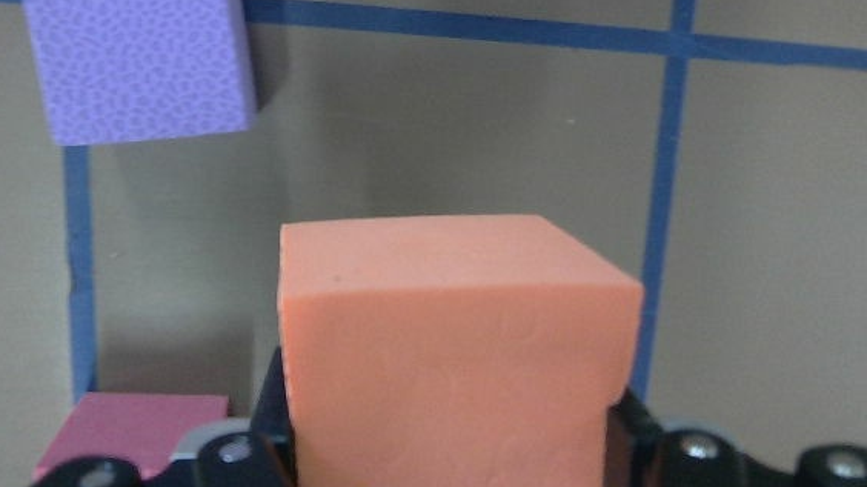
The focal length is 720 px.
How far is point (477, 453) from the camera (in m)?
0.129
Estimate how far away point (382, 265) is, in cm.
13.5
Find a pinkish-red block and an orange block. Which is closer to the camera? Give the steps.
Pinkish-red block: pixel (137, 427), depth ≈ 27.6 cm
Orange block: pixel (458, 347), depth ≈ 12.5 cm
Depths: 12.5 < 27.6
Closer: orange block
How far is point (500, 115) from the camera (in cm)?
29.4
